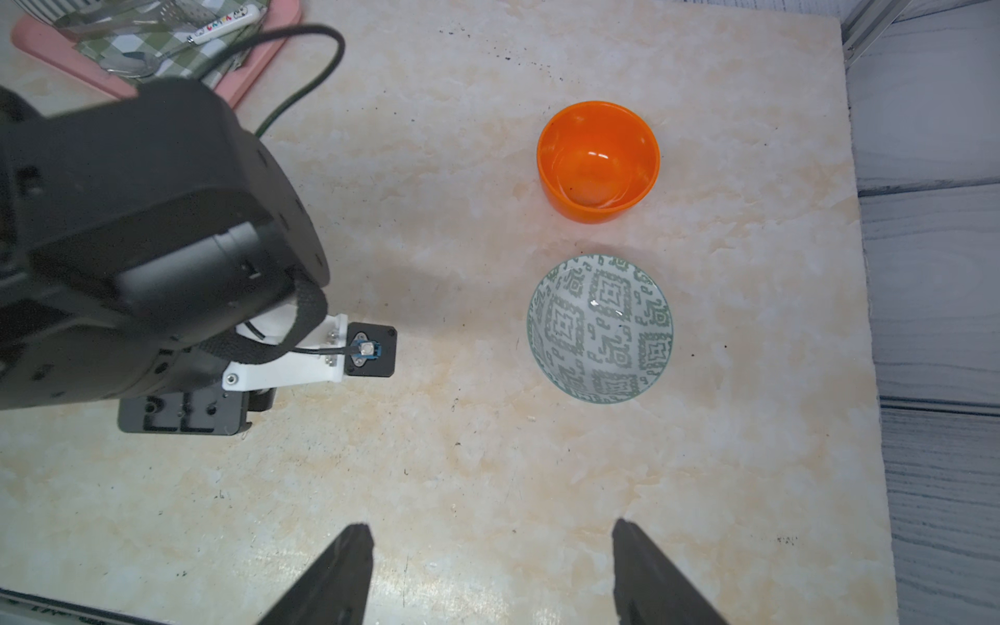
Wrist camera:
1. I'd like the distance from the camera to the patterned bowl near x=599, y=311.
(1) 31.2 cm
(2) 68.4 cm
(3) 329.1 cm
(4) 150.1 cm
1
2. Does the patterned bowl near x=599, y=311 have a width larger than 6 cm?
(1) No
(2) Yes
2
